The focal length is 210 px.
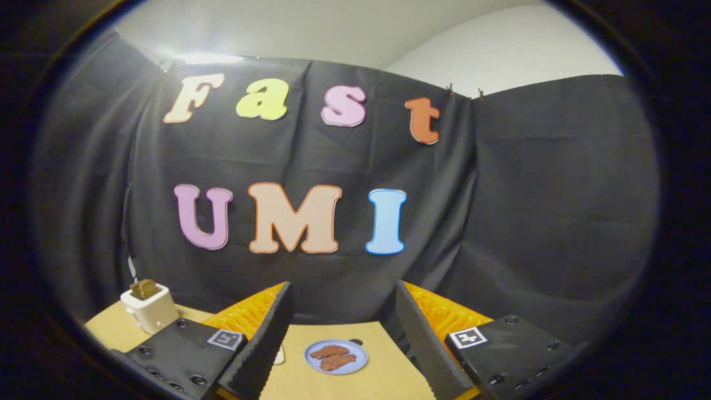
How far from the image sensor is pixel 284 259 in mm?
790

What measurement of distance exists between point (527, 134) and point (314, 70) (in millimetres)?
991

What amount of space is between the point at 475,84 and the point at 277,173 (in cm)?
111.2

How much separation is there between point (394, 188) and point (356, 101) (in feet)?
1.545

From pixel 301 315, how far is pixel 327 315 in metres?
0.114

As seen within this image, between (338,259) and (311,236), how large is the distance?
15.2 centimetres

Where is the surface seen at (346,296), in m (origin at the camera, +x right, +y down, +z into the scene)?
(-0.034, 0.451, 0.791)

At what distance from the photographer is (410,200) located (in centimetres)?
87.2

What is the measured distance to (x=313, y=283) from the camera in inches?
31.28

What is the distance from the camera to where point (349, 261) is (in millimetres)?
819

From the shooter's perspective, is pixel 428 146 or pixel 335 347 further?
pixel 428 146

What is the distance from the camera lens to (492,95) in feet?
2.533

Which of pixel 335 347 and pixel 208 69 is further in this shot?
pixel 208 69

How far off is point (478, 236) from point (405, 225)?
0.337 m

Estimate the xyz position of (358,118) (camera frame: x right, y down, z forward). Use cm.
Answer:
(1.5, -40.0, 85.6)

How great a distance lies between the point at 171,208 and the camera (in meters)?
0.721

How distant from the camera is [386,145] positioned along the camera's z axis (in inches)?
34.10

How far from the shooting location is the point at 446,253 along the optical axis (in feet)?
2.857

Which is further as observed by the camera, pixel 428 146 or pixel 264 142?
pixel 428 146

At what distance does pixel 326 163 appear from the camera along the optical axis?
83.0 cm

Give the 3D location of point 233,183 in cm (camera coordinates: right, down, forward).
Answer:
(-49.7, -7.7, 77.2)
